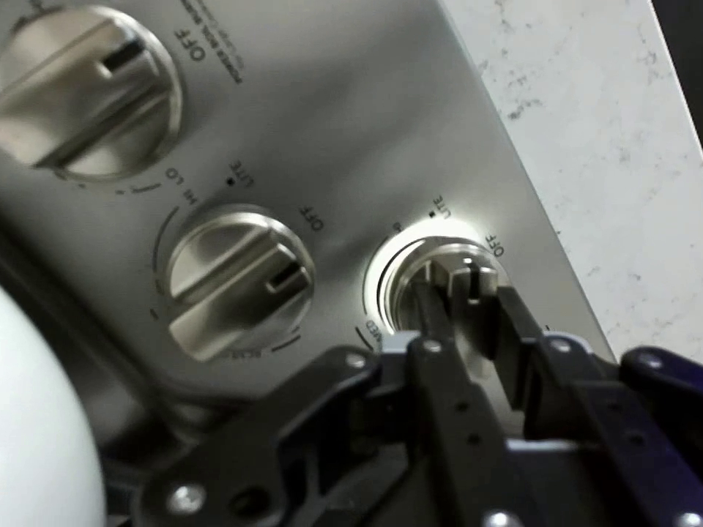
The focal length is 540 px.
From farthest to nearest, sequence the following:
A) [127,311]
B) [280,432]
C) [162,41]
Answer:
[127,311] > [162,41] > [280,432]

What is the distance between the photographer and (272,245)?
5.58 inches

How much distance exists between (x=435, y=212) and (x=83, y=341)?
0.407 feet

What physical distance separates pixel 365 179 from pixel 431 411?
0.097 metres

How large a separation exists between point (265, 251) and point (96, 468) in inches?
2.55

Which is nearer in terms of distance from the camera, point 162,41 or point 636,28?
point 162,41

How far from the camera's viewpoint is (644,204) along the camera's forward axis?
0.212 metres

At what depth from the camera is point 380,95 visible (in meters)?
0.169

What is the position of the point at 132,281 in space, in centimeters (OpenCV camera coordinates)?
(-6.9, 0.6, 17.1)

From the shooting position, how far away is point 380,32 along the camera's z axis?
16.3 cm

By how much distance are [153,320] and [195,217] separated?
0.122ft

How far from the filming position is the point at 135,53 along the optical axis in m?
0.120

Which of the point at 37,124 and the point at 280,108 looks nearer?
the point at 37,124

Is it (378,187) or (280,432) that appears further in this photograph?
(378,187)

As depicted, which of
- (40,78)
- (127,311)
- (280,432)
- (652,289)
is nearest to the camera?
(280,432)

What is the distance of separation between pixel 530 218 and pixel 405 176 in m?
0.051

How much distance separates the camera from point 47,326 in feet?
0.569

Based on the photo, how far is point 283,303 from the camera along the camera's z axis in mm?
142

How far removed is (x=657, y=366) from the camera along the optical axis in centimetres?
11.5

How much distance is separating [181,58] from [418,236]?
92mm

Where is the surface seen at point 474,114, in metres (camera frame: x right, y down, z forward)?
(0.040, -0.049, 0.176)

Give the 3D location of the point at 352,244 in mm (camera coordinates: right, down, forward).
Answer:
(0, -7, 182)

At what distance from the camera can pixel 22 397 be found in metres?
0.110
